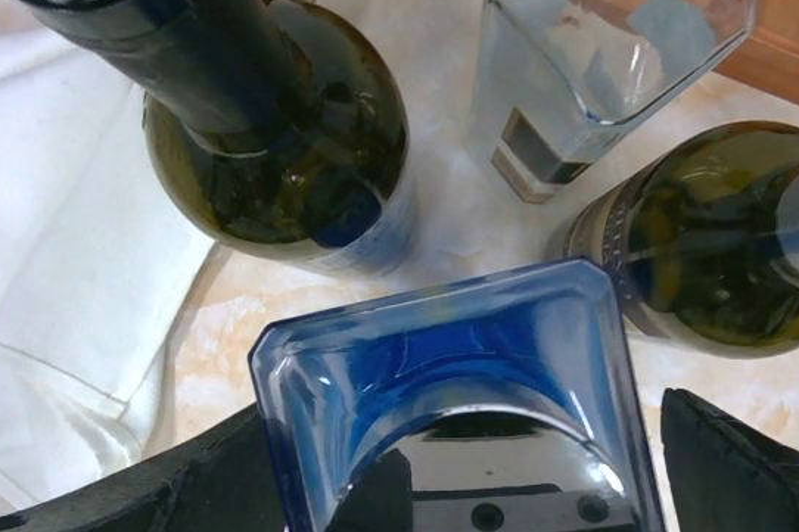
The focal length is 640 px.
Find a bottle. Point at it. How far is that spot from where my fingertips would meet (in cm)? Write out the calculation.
Where the fingertips would meet: pixel (480, 405), depth: about 14.9 cm
Bottle: pixel (276, 130), depth: about 14.9 cm
Ahead = object depth - fingertip depth = 14.9 - 14.9 = 0.0 cm
Right of the fingertips: about -4.8 cm
Down from the fingertips: about -6.4 cm
Distance = sqrt(ahead^2 + right^2 + down^2) = sqrt(0.0^2 + (-4.8)^2 + (-6.4)^2) = 8.0 cm
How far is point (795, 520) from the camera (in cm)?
8.4
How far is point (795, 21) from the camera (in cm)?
38.0
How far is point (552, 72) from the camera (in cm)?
19.1
